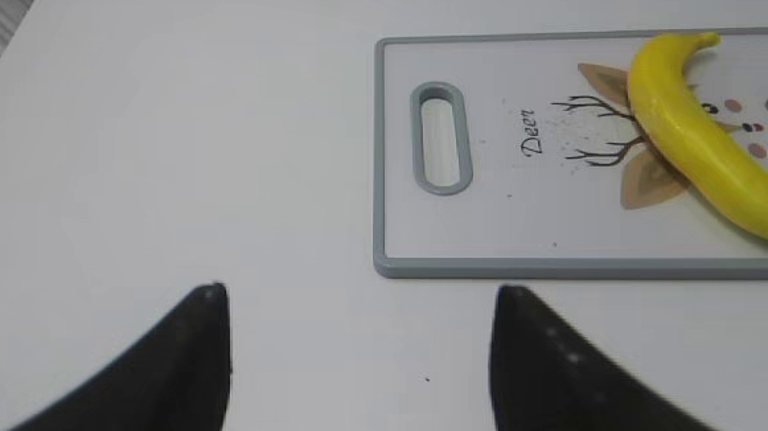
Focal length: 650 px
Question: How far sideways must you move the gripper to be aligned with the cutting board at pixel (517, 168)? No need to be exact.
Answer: Probably 11cm right.

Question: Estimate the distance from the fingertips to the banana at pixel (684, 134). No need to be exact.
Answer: 37cm from the fingertips.

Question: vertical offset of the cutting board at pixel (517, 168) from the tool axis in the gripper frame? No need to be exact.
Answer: Shift 9cm down.

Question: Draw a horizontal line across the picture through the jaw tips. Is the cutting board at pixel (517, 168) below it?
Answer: No.

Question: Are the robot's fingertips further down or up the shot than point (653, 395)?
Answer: The robot's fingertips are further up in the shot.

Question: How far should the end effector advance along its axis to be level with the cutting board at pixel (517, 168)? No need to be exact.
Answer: 31cm.

